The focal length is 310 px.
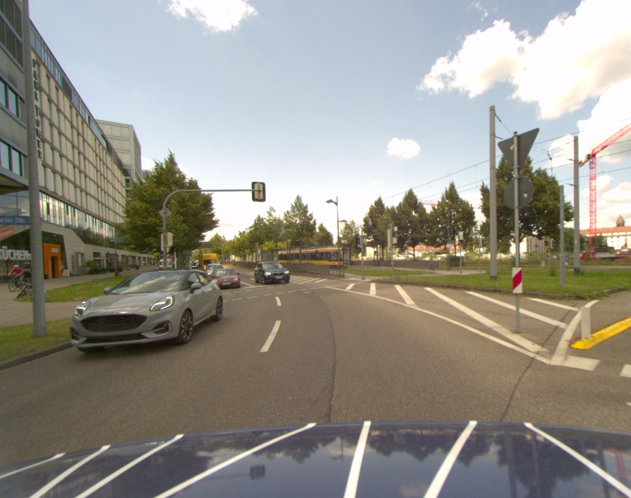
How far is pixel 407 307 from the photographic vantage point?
962 centimetres

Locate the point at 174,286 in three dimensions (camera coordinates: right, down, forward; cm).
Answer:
(-323, 90, 804)

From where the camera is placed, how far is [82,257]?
55.6 m

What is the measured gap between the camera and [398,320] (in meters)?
7.72

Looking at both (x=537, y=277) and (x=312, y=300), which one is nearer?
(x=312, y=300)

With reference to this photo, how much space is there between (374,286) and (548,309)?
992cm

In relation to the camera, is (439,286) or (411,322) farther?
(439,286)

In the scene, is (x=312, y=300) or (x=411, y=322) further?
(x=312, y=300)

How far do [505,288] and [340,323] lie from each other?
7.23 m

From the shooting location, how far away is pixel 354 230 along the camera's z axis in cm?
4874

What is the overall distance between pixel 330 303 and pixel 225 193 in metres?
7.51

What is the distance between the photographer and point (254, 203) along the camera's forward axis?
636 inches

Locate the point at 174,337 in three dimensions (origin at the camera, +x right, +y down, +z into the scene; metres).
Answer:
(-2.57, 1.68, 6.35)

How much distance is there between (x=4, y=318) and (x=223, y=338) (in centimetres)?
998

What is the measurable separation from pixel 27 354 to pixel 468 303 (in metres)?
10.8

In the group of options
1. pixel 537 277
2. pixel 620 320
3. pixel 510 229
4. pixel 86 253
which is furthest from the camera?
pixel 86 253

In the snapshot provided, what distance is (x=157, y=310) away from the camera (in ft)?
21.1

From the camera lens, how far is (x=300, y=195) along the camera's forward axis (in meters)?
35.2

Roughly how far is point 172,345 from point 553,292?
35.4 feet

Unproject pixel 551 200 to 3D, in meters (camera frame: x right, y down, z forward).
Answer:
(24.90, -5.17, 29.53)

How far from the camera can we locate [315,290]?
16.8m

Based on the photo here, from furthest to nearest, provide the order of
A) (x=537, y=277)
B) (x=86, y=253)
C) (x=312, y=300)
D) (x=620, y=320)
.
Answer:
(x=86, y=253) > (x=537, y=277) > (x=312, y=300) > (x=620, y=320)

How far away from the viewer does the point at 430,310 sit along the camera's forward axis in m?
8.81
